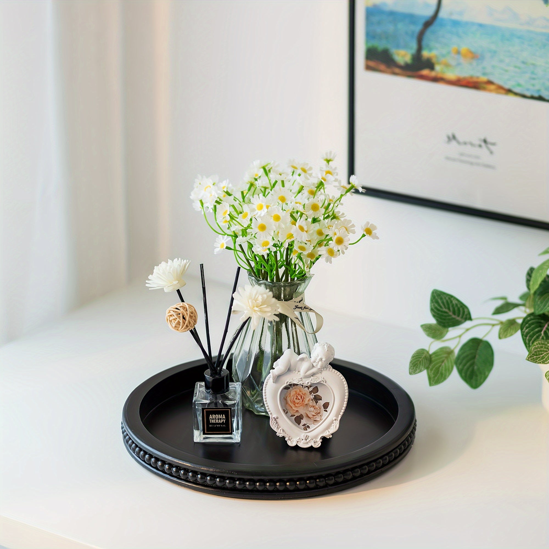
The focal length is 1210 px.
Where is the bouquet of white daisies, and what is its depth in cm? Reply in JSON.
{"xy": [281, 216], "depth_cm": 120.3}
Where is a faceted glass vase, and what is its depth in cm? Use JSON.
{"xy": [269, 342], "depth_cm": 128.2}
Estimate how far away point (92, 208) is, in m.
1.69
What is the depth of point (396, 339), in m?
1.59
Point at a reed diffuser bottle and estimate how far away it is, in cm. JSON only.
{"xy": [217, 409], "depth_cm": 124.6}
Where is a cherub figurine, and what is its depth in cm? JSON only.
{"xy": [304, 361], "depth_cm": 122.5}
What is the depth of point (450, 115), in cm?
148.3
